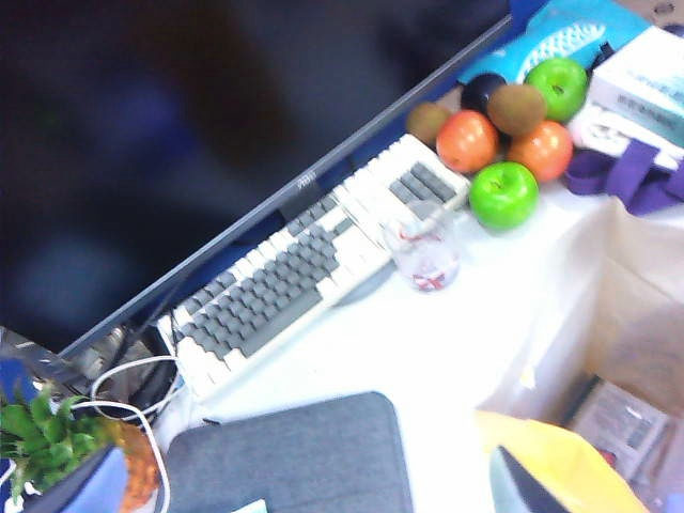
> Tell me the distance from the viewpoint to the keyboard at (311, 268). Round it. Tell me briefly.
Close to 63 centimeters.
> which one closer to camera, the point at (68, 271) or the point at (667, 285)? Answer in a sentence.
It looks like the point at (667, 285) is nearer.
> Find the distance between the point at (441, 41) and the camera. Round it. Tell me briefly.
Around 53 centimeters.
